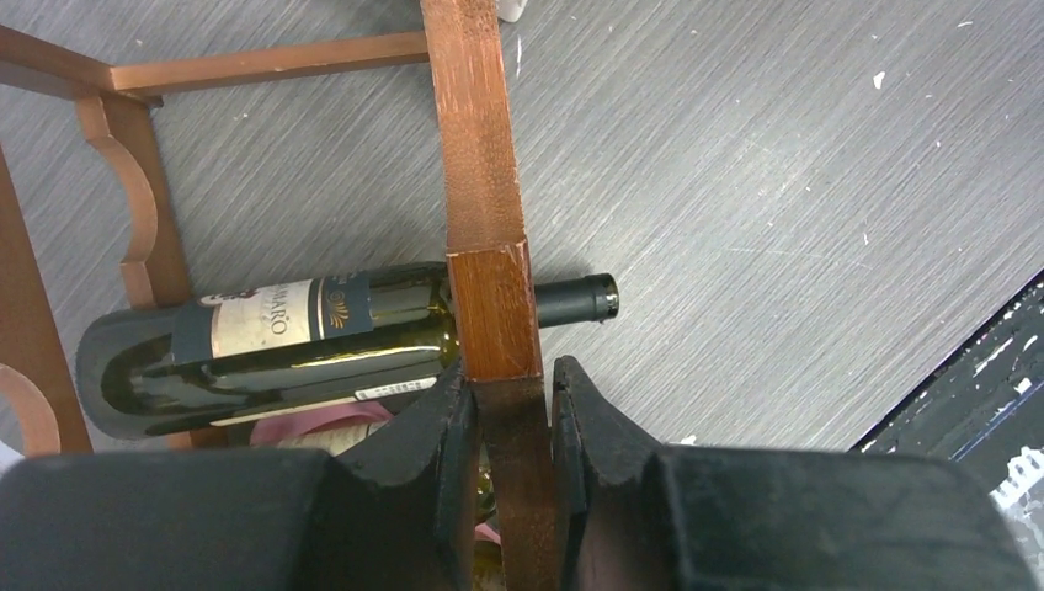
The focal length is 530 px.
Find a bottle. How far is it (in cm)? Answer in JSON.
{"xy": [227, 360], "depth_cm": 27.4}
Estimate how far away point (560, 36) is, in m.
0.335
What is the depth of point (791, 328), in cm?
38.2
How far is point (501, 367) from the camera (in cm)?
12.1
